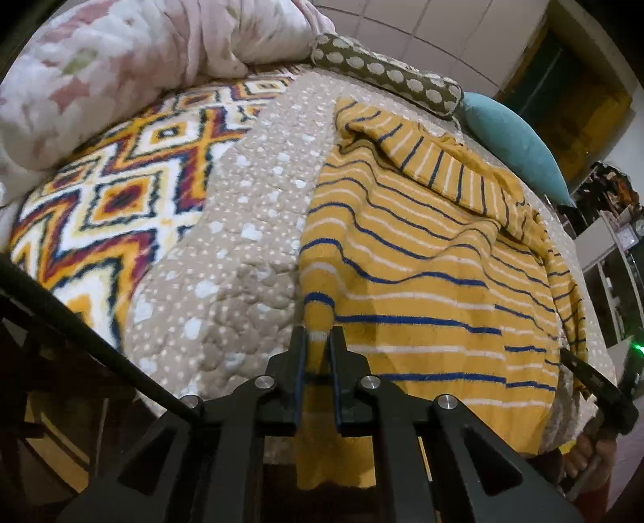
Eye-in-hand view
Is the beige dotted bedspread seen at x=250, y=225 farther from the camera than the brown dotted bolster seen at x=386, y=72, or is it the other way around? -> The brown dotted bolster.
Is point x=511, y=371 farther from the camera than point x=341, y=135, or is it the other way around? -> Point x=341, y=135.
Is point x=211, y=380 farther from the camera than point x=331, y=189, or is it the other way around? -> Point x=331, y=189.
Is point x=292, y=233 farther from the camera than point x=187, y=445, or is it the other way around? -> Point x=292, y=233.
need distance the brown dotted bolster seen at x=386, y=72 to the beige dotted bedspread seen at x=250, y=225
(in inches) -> 22.6 inches.
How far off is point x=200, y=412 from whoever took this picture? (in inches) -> 2.3 inches.
